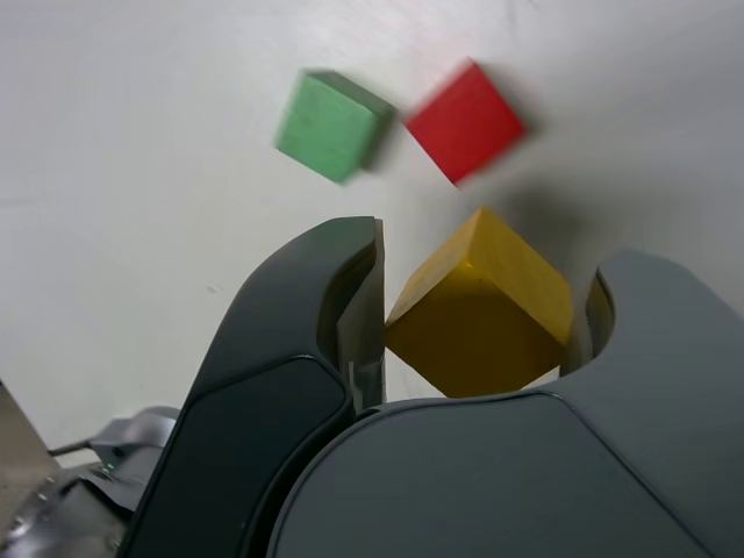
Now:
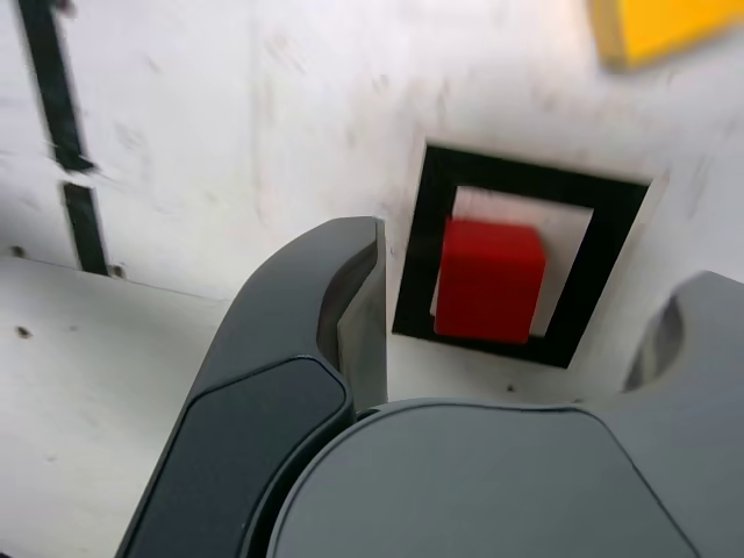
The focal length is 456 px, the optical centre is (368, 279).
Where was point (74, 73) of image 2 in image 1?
hidden
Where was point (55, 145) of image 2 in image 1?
hidden
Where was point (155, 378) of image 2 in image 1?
out of view
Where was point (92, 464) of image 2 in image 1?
out of view
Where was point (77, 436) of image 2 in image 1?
out of view
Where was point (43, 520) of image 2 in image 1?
out of view
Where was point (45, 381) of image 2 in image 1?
out of view
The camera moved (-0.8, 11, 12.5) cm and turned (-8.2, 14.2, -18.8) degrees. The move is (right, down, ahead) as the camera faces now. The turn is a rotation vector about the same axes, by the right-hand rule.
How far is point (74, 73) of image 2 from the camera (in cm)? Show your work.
Same point in image 1: hidden, so can't triangulate
Depth by eye ≈ 20.7 cm
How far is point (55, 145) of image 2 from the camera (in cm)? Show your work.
Same point in image 1: hidden, so can't triangulate
Depth by eye ≈ 22.7 cm
